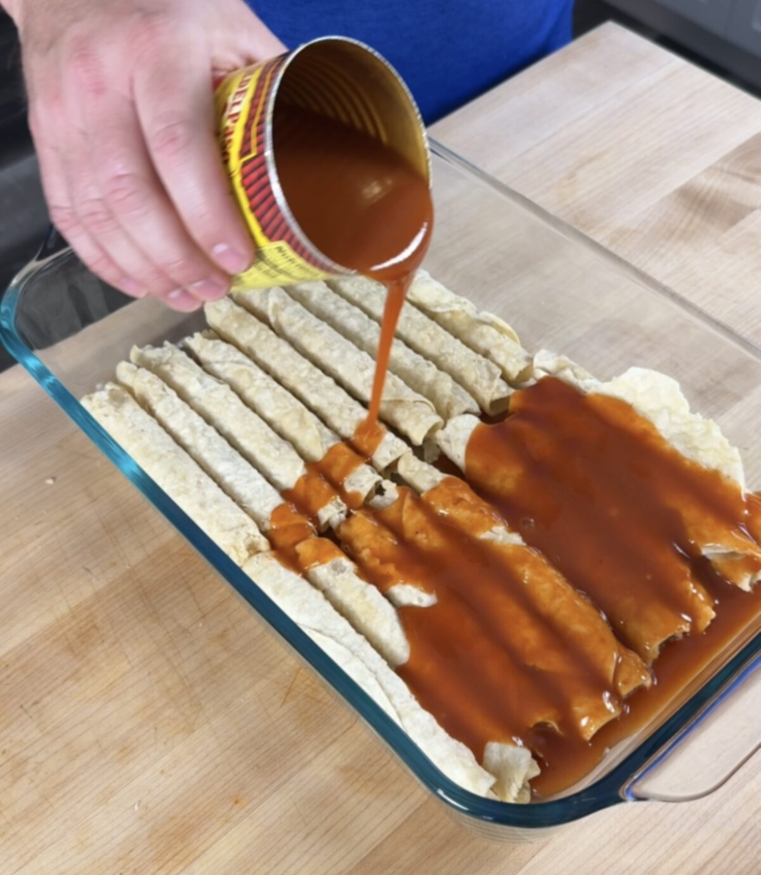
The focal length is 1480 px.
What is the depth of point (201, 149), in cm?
41.3
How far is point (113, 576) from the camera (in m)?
0.543
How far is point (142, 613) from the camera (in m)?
0.533
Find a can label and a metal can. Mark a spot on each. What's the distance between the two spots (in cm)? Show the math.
Can label: pixel (258, 183), depth ≈ 40.4 cm
Metal can: pixel (322, 92), depth ≈ 44.3 cm
Difference across the image ≈ 3.7 cm
Depth difference = 44.3 - 40.4 = 3.9 cm
Total distance = sqrt(difference across the image^2 + depth difference^2) = sqrt(3.7^2 + 3.9^2) = 5.4 cm
